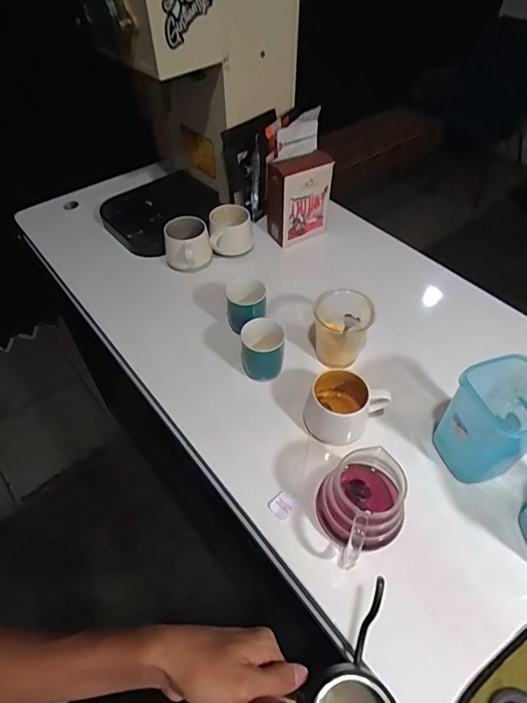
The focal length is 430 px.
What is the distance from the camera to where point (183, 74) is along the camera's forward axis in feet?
2.180

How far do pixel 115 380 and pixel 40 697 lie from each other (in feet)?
4.025

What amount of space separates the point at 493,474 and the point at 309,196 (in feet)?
1.783

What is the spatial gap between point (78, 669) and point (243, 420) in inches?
13.60

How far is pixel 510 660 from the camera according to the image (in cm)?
44.1

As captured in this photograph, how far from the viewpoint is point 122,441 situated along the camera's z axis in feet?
4.767

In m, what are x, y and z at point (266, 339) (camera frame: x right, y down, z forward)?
(0.004, -0.018, 0.659)

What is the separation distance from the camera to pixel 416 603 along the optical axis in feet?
1.565

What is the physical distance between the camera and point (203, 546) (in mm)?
1420

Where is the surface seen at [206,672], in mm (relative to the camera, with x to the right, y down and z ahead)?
(-42, 237, 321)

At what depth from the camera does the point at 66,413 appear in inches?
57.51

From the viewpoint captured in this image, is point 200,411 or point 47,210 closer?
point 200,411

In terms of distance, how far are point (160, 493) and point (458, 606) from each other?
1122 millimetres

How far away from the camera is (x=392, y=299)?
35.39 inches

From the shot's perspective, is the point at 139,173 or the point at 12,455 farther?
the point at 12,455

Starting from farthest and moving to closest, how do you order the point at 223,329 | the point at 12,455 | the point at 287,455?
the point at 12,455
the point at 223,329
the point at 287,455

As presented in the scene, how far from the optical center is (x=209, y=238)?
30.96 inches

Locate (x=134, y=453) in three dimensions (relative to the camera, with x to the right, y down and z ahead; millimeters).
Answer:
(-429, 340, 1451)

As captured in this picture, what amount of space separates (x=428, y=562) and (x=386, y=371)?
268mm

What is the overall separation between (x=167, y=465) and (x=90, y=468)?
24.9 centimetres

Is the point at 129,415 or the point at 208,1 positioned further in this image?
the point at 129,415

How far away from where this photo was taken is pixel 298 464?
0.586m

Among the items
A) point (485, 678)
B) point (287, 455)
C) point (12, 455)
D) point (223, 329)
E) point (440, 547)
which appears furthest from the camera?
point (12, 455)
